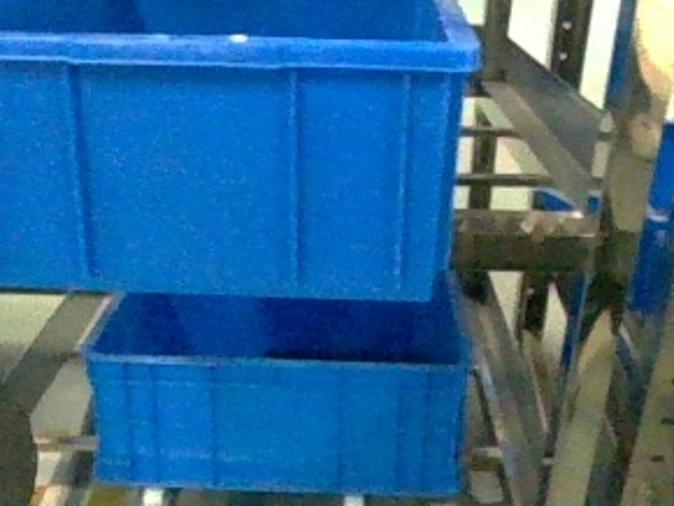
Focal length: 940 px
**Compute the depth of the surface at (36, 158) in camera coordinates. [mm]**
Roughly 572 millimetres from the viewpoint.

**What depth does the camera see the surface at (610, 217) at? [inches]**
Depth: 29.5 inches.

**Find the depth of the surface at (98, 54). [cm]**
53.0 centimetres.

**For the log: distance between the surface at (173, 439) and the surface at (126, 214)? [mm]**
Looks like 512 millimetres.

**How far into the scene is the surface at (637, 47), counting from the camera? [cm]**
The camera is 67.2 centimetres from the surface at (637, 47).

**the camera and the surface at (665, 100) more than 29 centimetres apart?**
yes

